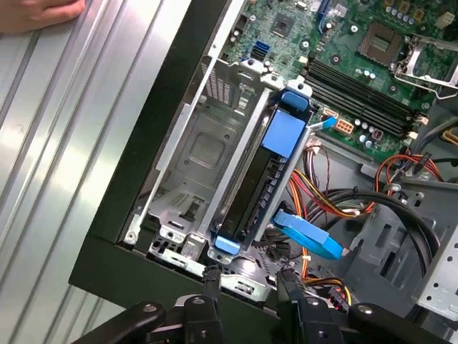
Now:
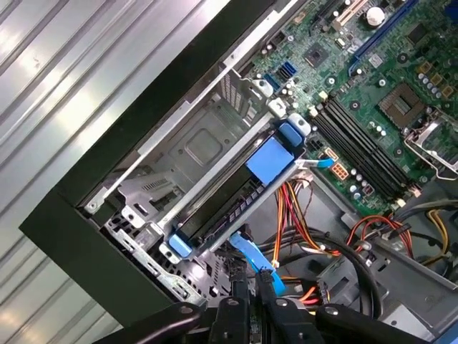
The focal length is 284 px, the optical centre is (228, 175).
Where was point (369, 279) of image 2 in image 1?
[412, 215]
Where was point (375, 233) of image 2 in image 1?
[399, 173]
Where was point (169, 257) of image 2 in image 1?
[220, 260]
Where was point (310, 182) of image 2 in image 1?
[320, 146]
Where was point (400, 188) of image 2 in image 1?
[407, 121]
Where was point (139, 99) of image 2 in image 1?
[141, 117]
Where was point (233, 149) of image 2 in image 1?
[244, 136]
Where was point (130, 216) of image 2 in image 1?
[169, 234]
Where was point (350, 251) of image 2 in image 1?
[383, 196]
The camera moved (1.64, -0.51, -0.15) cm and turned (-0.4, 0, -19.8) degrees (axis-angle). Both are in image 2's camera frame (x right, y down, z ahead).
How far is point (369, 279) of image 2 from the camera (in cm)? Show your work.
Match in image 1: (412, 215)
Lens distortion: small
With the camera's turn undone = (412, 215) rotated by (0.4, 0, 19.8) degrees = (388, 273)
Parallax in x = 388 − 369 = 19 px
Pixels from centre = 388 − 228 = 160 px
Depth = (focal length × move right − pixels from centre × move ahead) / parallax = (284 × 1.64 − 160 × (-0.15)) / 19 = (465.76 − (-24)) / 19 = 489.76 / 19 = 25.8 cm
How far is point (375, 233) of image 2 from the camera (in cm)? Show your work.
Match in image 1: (399, 173)
Lens distortion: small
With the camera's turn undone = (399, 173) rotated by (0.4, 0, 19.8) degrees = (390, 229)
Parallax in x = 390 − 375 = 15 px
Pixels from centre = 390 − 228 = 162 px
Depth = (focal length × move right − pixels from centre × move ahead) / parallax = (284 × 1.64 − 162 × (-0.15)) / 15 = (465.76 − (-24.3)) / 15 = 490.06 / 15 = 32.7 cm
